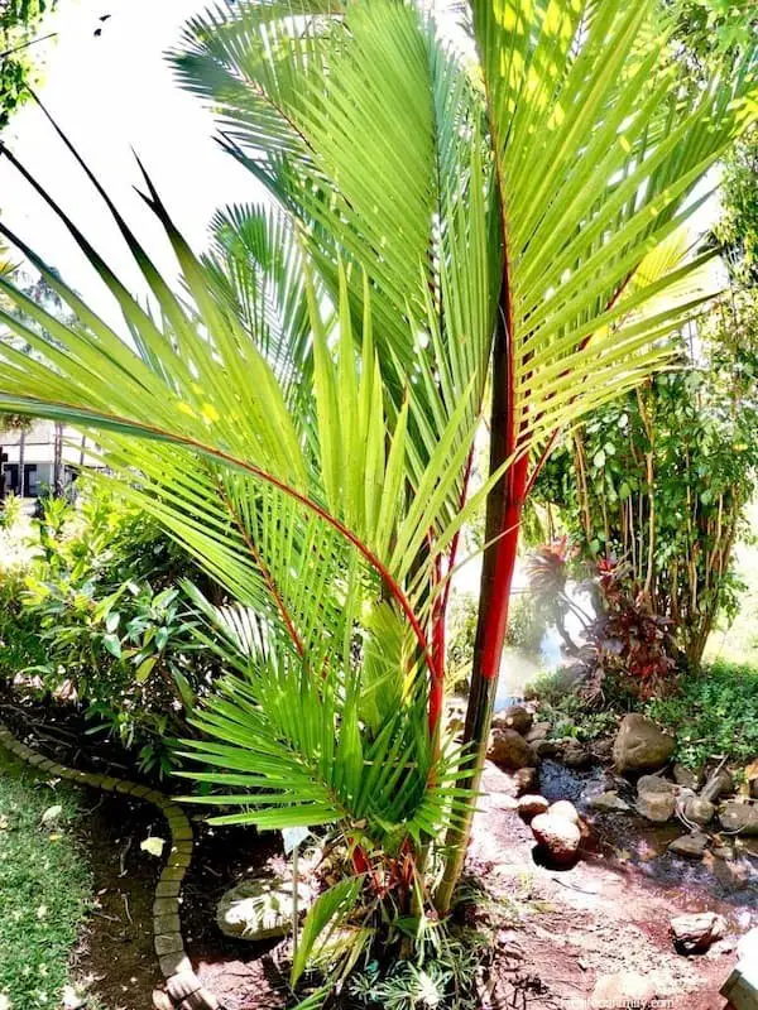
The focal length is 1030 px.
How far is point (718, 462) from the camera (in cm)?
596.2
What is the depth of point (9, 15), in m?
5.962
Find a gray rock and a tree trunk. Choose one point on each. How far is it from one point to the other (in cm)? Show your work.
Gray rock: at (260, 908), depth ~ 422.0 cm
Tree trunk: at (490, 606), depth ~ 336.6 cm
Difference in the image plane ~ 156.6 cm
Depth difference = 422.0 - 336.6 = 85.4 cm
Distance = sqrt(difference in the image plane**2 + depth difference**2) = sqrt(156.6**2 + 85.4**2) = 178.4 cm
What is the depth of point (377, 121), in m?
2.772
